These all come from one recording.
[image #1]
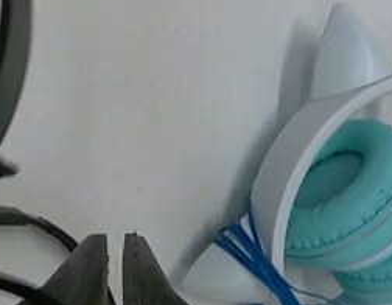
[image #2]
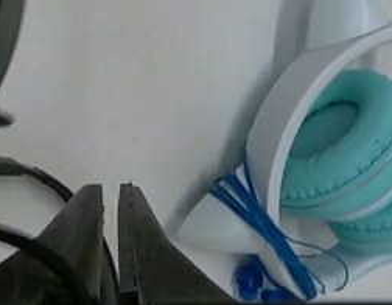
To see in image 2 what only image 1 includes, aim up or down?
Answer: up
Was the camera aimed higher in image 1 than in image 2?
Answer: yes
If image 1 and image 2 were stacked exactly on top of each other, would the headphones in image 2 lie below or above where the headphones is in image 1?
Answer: above
